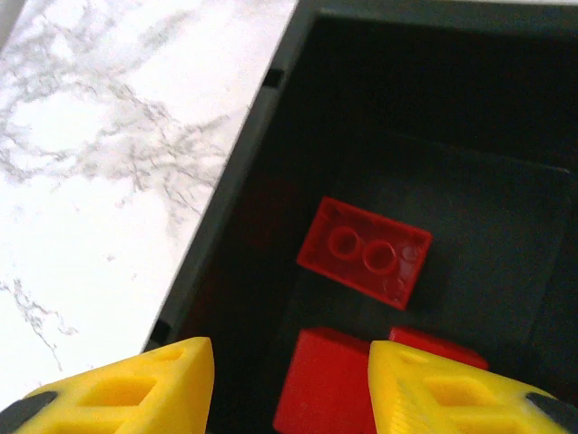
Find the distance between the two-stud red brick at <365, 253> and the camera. 14.5cm.
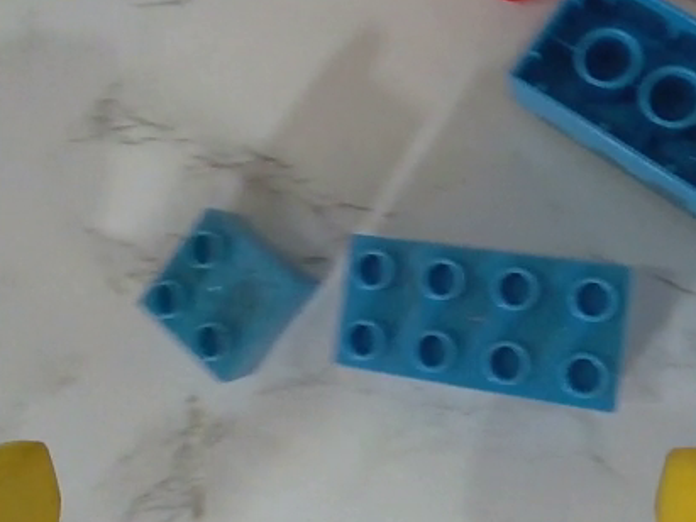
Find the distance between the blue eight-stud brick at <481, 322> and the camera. 14.9cm.
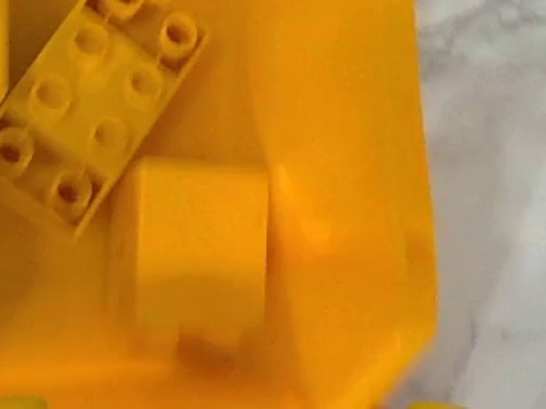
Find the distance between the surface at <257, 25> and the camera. 18.7cm.
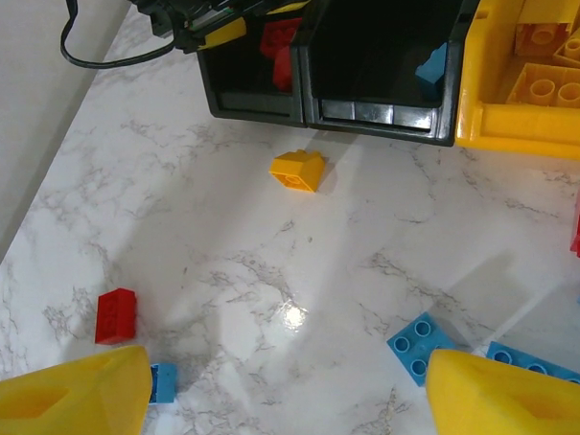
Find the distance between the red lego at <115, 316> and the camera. 35.9cm.
